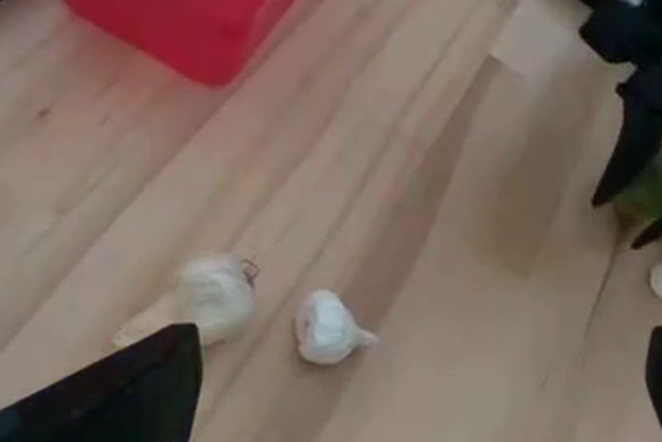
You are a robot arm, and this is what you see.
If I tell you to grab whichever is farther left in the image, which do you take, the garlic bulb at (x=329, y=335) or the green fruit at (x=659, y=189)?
The garlic bulb.

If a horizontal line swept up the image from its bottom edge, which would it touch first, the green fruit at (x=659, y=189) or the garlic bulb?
The garlic bulb.

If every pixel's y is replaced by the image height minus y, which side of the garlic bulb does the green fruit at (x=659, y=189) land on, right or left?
Right.

